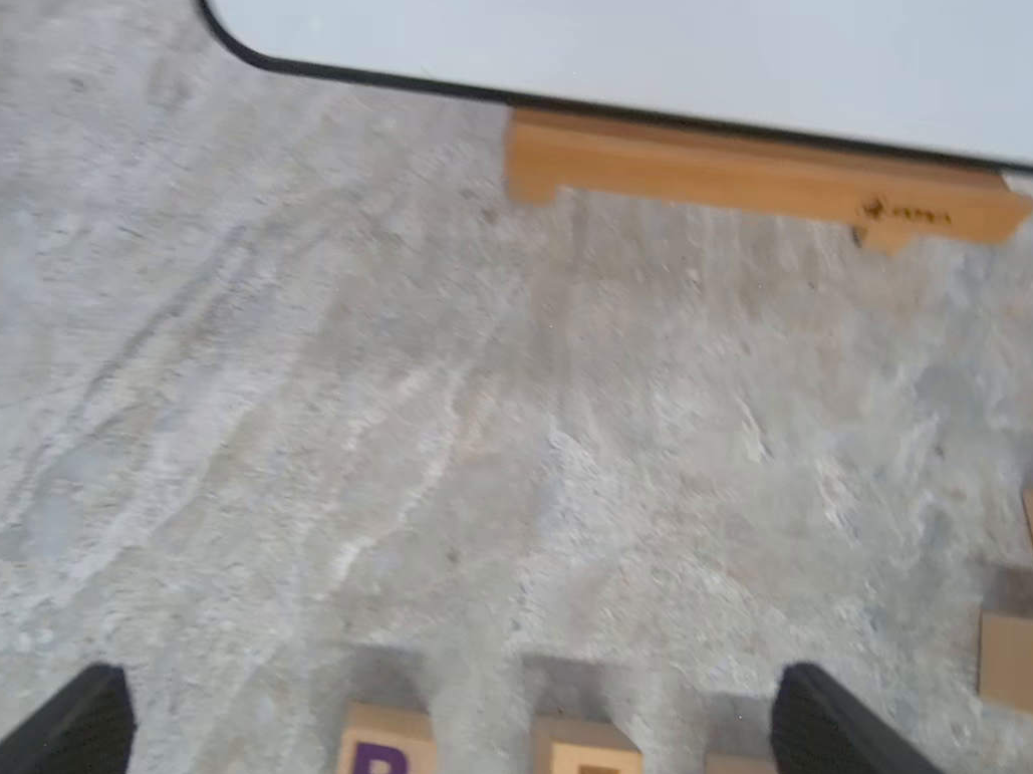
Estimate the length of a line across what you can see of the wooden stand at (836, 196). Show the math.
Actual span ≈ 19.3 cm
Edge pixels: (506, 151), (1022, 222)
Span in the image = √((1022 − 506)² + (222 − 151)²) = 521 px
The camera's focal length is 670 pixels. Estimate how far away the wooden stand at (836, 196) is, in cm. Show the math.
Depth = focal length × actual span ÷ span in the image = 670 × 19.3 ÷ 521 = 24.8 cm
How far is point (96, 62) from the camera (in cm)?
29.4
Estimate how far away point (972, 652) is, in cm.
26.0
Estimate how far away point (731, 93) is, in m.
0.241
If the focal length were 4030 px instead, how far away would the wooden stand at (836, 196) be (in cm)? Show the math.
Depth = focal length × actual span ÷ span in the image = 4030 × 19.3 ÷ 521 = 149.3 cm
